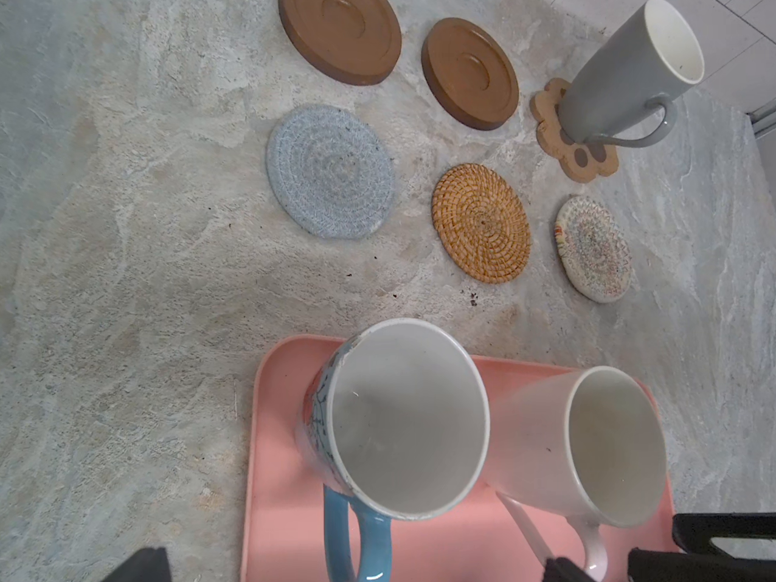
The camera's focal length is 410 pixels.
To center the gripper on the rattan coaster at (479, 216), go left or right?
right
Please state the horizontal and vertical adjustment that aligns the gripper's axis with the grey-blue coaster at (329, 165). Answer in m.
left 0.017, then up 0.055
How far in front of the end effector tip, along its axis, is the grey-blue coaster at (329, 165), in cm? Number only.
27.5
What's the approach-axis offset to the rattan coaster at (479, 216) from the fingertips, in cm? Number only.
31.3
